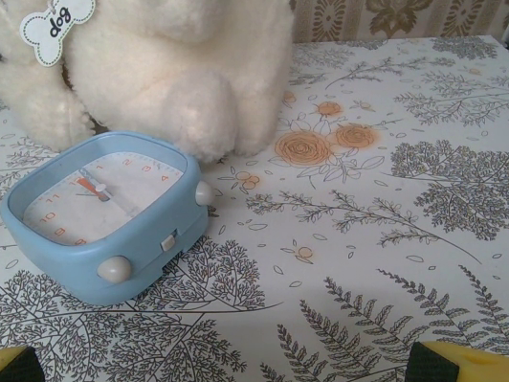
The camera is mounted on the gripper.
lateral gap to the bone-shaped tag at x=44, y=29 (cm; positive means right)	-10.5
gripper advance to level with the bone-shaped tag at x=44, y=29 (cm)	17.9
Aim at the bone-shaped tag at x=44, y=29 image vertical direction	up
